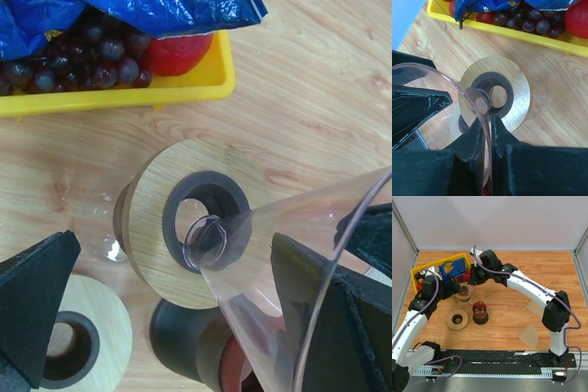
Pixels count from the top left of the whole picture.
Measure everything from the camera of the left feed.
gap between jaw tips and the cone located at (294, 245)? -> 5.2 cm
